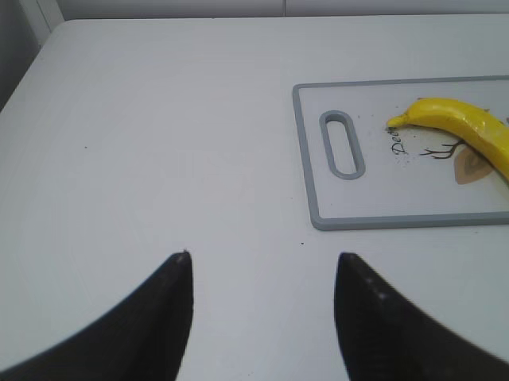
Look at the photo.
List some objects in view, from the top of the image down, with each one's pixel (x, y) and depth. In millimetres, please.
yellow banana: [481, 130], 426 mm
gray cutting board: [400, 186], 416 mm

